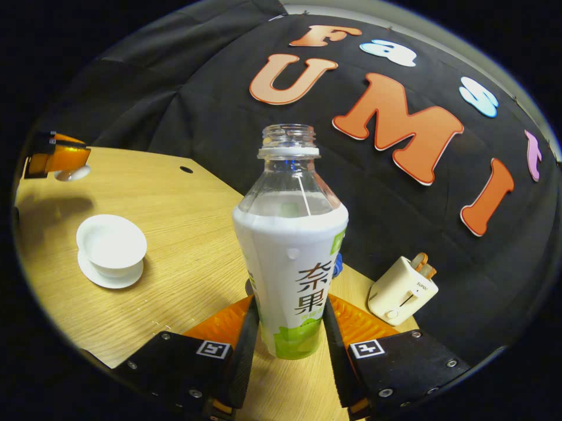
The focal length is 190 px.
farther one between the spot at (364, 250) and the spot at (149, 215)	the spot at (364, 250)
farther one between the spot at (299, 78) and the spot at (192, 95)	the spot at (192, 95)
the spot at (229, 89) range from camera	57.1cm
